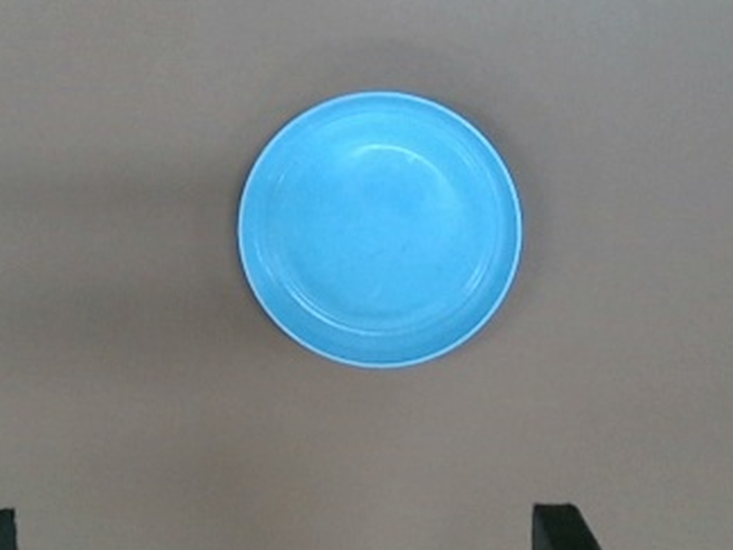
1. What distance is the blue plate at <380, 228> from the camera at (centimeters)? Digits only.
63.1
2. What's the range from the camera to the spot at <382, 217> (centimeters)? Digits only.
62.9
3. What distance is the spot at <364, 499> from the camera at (centimeters)? Digits only.
69.4
4. quick q: the spot at <242, 366> under 40 centimeters from the cam?
no
5. Distance of the spot at <325, 303> from the lens (centimeters)? Digits only.
64.5
6. Please tell me the depth of the spot at <258, 436> as seen from the camera. Measure in centimeters. Digits only.
68.2
7. Tell me the distance between the spot at <341, 460> and the blue plate at <380, 228>. Measure in centimeters. Digits only.
18.7
